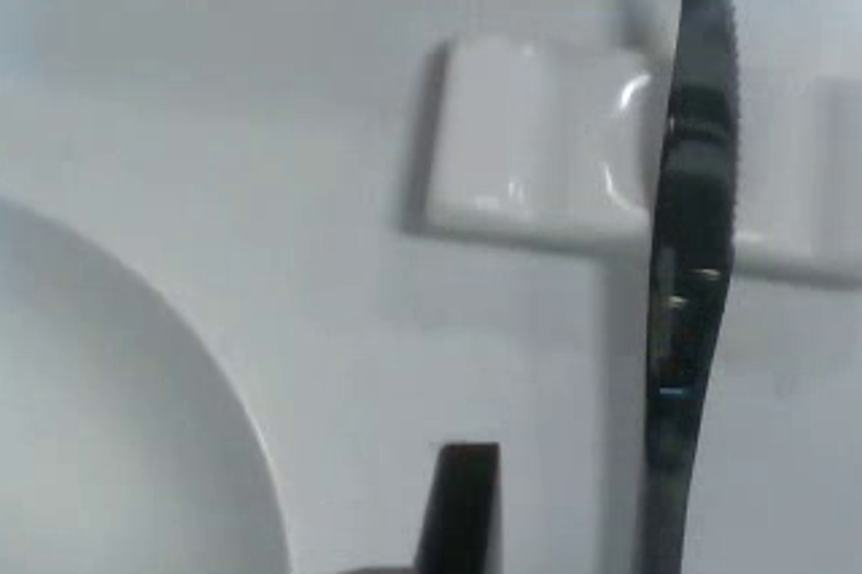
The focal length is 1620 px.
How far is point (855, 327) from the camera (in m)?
0.358
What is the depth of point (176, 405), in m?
0.329
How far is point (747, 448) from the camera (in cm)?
35.2
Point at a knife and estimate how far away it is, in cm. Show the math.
Position in the image: (699, 146)
Opposite edges: (650, 294), (725, 299)
Size in the image = √((725 − 650)² + (299 − 294)²) = 75 px
Real size ≈ 1.5 cm
Depth = focal length × real size ÷ size in the image = 1620 × 1.5 ÷ 75 = 32.4 cm
